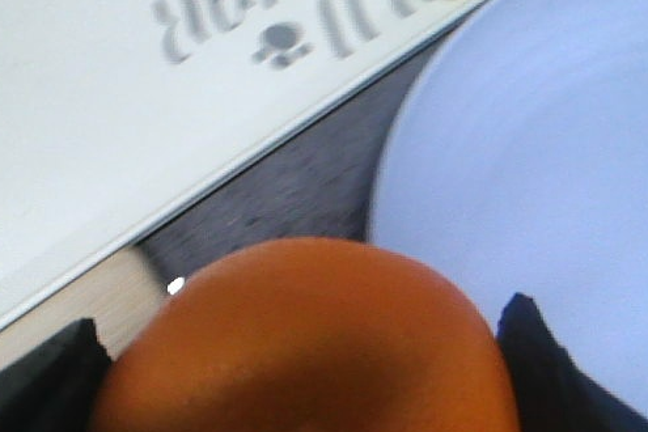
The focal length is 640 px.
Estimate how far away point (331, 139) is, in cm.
23.6
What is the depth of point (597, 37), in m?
0.24
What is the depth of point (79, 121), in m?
0.24
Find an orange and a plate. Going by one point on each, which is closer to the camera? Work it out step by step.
Orange: pixel (309, 418), depth ≈ 8.9 cm
Plate: pixel (557, 170), depth ≈ 22.7 cm
Depths: 8.9 < 22.7
Answer: orange
